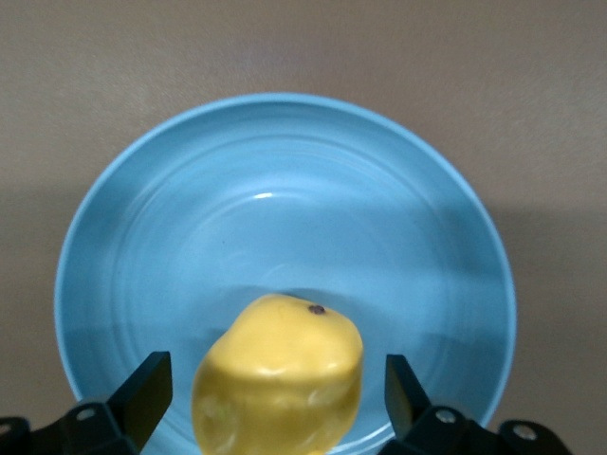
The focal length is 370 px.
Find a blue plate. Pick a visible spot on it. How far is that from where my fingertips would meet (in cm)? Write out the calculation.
Where the fingertips would meet: pixel (281, 362), depth ≈ 16.4 cm
Blue plate: pixel (304, 196), depth ≈ 16.9 cm
Forward = object depth - fingertip depth = 16.9 - 16.4 = 0.5 cm
Right of the fingertips ≈ 1.0 cm
Down from the fingertips ≈ -7.5 cm
Distance = √(forward² + right² + down²) = √(0.5² + 1.0² + (-7.5)²) = 7.6 cm
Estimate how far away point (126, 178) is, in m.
0.160
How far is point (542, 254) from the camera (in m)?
0.175
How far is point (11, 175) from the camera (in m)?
0.181
